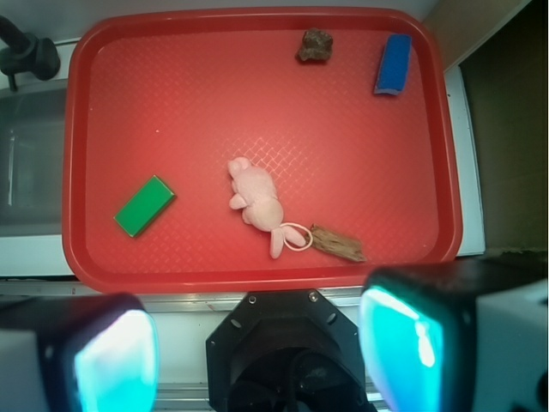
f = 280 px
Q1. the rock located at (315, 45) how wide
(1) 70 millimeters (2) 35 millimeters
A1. 2

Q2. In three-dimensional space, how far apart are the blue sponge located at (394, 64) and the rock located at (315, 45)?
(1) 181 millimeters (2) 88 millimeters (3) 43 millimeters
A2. 2

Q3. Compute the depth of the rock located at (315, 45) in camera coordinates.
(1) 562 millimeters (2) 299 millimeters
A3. 2

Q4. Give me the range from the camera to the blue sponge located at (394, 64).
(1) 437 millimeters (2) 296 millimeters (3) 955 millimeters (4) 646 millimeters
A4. 2

